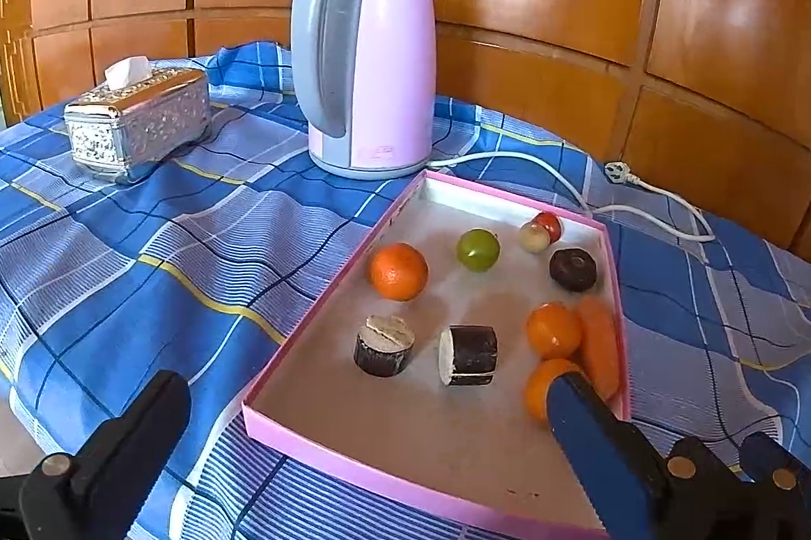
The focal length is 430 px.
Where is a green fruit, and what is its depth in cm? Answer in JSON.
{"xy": [477, 248], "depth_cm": 31.1}
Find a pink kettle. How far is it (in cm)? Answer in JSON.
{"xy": [361, 21], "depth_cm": 35.5}
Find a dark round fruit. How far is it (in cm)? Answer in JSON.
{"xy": [570, 266], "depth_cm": 31.1}
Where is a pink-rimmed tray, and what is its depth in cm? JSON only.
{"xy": [466, 455], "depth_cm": 19.7}
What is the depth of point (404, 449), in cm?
19.9
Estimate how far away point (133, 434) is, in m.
0.07
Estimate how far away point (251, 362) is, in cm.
23.3
